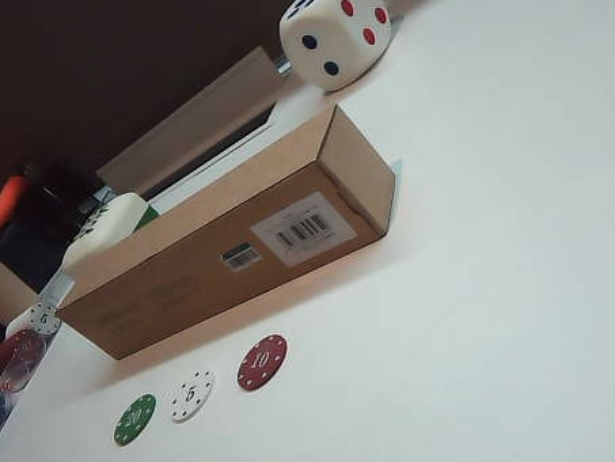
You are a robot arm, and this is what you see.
the brown cardboard box @ column 308, row 199 - width: 91 millimeters
dist the brown cardboard box @ column 308, row 199 to the green chip @ column 140, row 412: 201 millimeters
